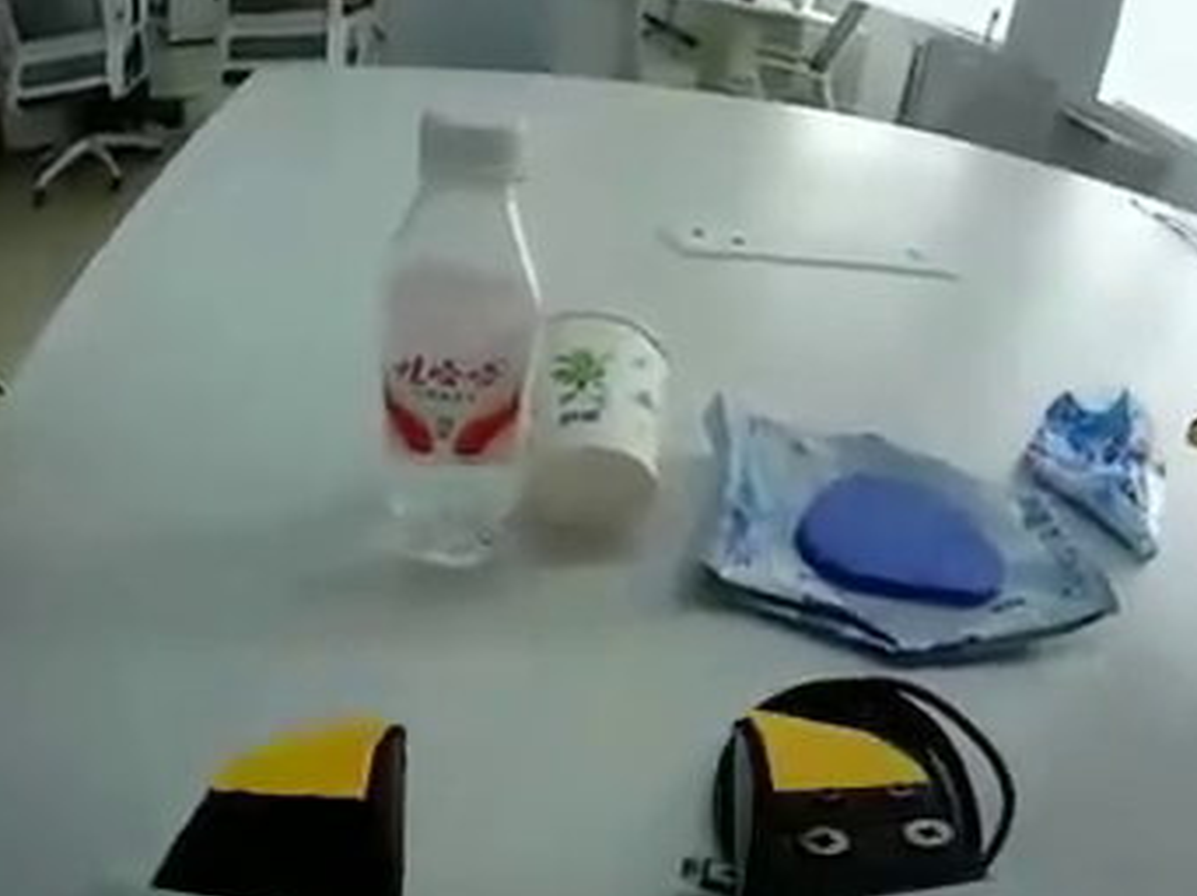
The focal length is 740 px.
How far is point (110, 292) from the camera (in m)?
0.42
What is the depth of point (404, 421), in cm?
24.6
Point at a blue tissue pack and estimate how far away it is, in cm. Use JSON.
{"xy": [778, 463], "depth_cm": 35.2}
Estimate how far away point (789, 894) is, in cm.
6.4
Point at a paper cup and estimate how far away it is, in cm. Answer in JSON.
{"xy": [600, 390], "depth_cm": 30.5}
